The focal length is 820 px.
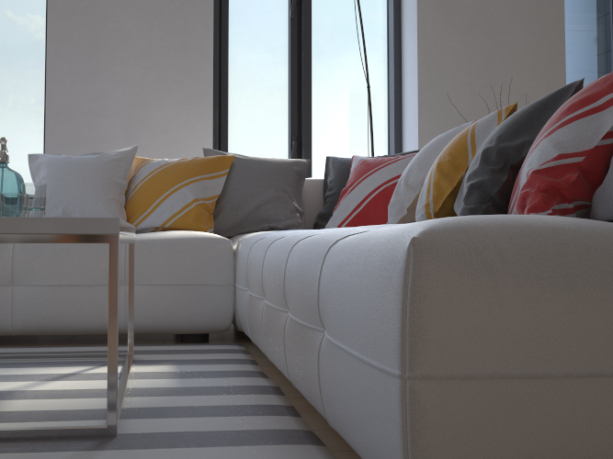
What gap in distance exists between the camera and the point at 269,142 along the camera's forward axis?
216 inches

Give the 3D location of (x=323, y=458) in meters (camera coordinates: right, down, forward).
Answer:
(0.03, 0.41, 1.48)

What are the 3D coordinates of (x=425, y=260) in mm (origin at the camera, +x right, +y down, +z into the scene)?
(146, 38, 1018)

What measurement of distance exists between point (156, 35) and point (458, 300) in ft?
13.9

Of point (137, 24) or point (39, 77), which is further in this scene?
point (39, 77)

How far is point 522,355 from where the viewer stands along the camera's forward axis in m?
1.02

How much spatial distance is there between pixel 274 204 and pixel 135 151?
2.38 feet

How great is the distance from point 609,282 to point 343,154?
4.56m

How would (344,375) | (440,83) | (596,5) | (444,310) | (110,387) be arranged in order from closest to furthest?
(444,310), (344,375), (110,387), (440,83), (596,5)

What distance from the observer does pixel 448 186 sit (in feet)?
8.67

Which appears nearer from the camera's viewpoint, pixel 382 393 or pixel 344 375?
pixel 382 393

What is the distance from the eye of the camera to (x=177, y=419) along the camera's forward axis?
1.76m

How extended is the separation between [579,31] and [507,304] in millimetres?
5380

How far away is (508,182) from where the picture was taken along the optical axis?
2250mm

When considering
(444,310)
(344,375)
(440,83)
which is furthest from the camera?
(440,83)

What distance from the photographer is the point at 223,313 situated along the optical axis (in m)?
3.11

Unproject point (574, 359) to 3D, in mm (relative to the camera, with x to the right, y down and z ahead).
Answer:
(331, 160, 1033)

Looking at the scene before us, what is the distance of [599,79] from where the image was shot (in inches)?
77.1

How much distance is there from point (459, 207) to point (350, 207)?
4.10 feet

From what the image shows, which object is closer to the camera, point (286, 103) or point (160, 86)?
point (160, 86)

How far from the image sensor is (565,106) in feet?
6.59

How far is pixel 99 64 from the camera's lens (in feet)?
15.8

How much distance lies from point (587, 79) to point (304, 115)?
2.11m
